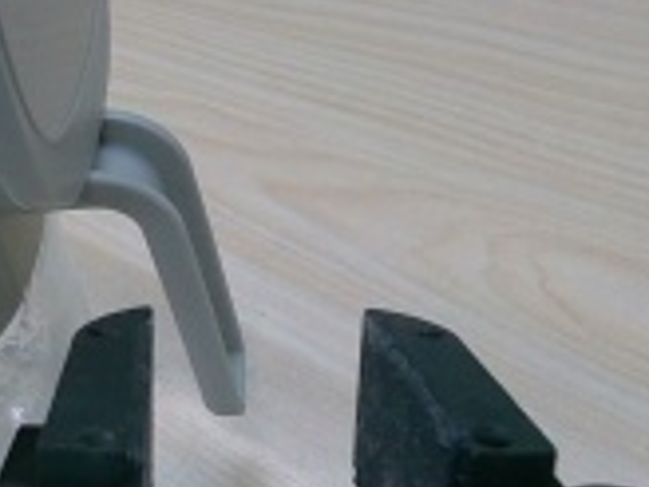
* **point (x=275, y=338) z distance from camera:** 0.239 m
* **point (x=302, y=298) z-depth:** 0.250 m
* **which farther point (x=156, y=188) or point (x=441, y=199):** Point (x=441, y=199)
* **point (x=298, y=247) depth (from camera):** 0.267 m
